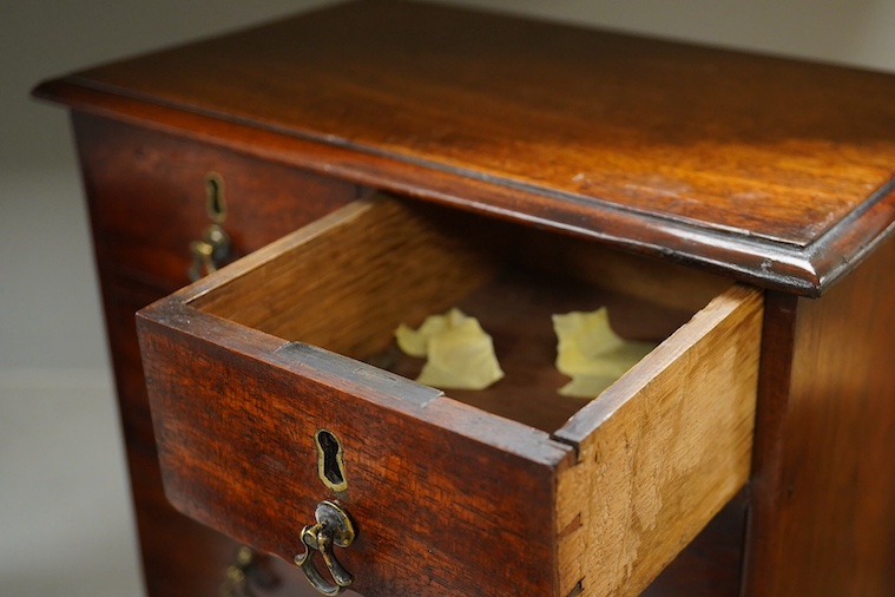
The breadth of the brass pull handle at pixel (323, 545) is about 2 cm.
Based on the photo, the length of the brass pull handle at pixel (323, 545) is estimated at 4 cm.
The distance from the camera to the brass pull handle at pixel (323, 545) comes out to 76 cm.
